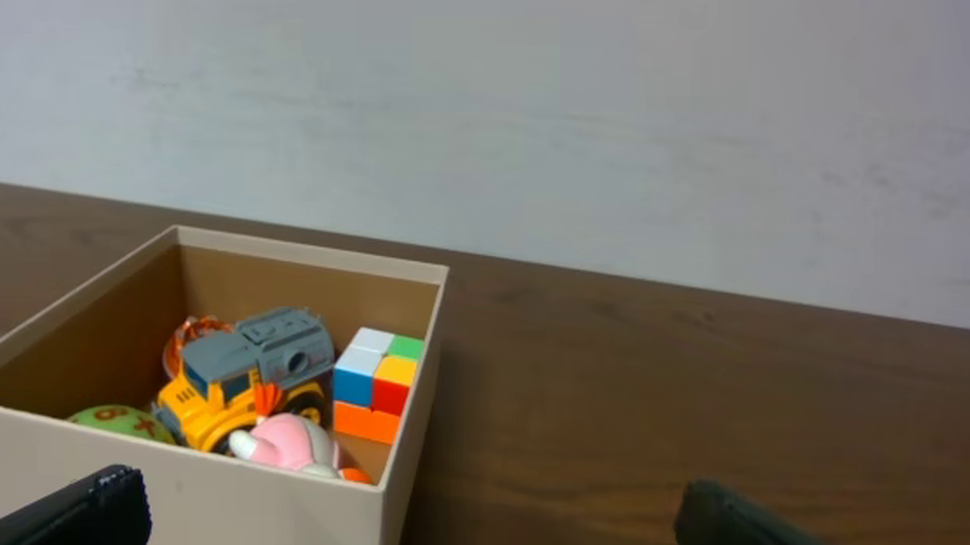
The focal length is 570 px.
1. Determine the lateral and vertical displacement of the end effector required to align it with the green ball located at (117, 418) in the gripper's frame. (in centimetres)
Left 13.6 centimetres, then down 8.3 centimetres
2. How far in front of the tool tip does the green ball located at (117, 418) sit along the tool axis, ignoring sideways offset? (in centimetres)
~14.5 centimetres
